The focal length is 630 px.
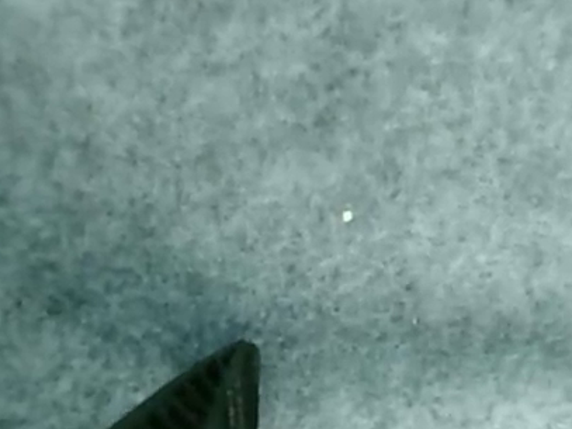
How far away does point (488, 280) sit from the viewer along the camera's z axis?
0.390ft

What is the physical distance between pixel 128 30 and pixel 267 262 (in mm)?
46

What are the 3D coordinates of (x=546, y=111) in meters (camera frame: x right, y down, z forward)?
(0.048, -0.019, 0.117)

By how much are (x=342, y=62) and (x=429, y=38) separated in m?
0.02

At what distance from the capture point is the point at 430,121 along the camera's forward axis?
11.5 cm

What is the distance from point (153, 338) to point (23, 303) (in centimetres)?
2.3

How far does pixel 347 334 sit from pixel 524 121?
2.02 inches

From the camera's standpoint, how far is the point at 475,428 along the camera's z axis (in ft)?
0.40

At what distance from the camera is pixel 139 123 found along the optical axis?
4.39 inches

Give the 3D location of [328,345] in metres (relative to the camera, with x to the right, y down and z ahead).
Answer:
(0.008, 0.025, 0.117)

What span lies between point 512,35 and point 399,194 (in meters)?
0.04

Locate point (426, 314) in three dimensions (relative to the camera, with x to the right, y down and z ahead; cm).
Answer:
(2.7, 1.9, 11.8)

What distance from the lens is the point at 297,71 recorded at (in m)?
0.11

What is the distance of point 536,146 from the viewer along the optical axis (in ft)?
0.39

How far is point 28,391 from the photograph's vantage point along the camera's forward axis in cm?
11.4

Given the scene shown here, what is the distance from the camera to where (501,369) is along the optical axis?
0.12m

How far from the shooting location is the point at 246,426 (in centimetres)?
10.9

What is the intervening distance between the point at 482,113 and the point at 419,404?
5.6 cm
